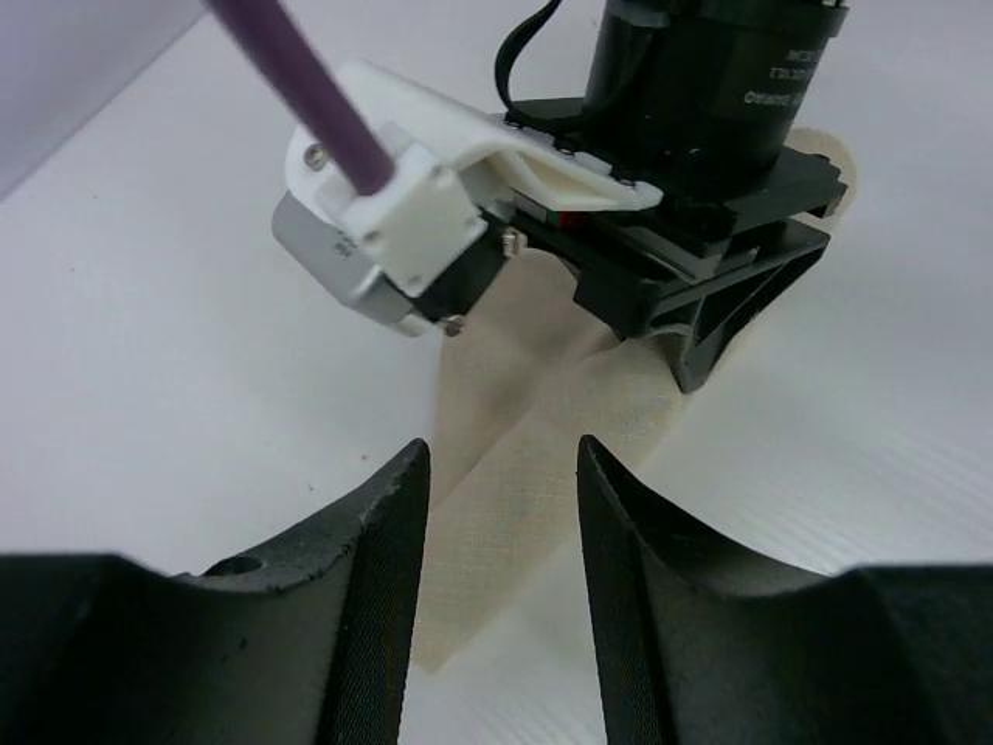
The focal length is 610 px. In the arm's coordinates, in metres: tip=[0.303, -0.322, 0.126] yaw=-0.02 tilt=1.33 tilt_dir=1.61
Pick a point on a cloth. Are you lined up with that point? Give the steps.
Cloth: pixel (536, 376)
Spot straight below the gripper: (569, 535)
Offset right in the picture ≈ -0.012 m
Offset up in the picture ≈ 0.074 m
Picture right, in the arm's axes = (cos(yaw), sin(yaw)) = (cos(-0.02), sin(-0.02)) = (1.000, -0.020)
Picture up, in the arm's axes = (-sin(yaw), cos(yaw)) = (0.020, 1.000)
Move = offset right · picture right + offset up · picture up = -0.012 · (1.000, -0.020) + 0.074 · (0.020, 1.000) = (-0.011, 0.074) m
New position = tip + move = (0.303, -0.322) + (-0.011, 0.074) = (0.292, -0.248) m
Distance to move = √((-0.011)² + 0.074²) = 0.075 m
Lined up (within 0.02 m)? 0.075 ≥ 0.02, so no
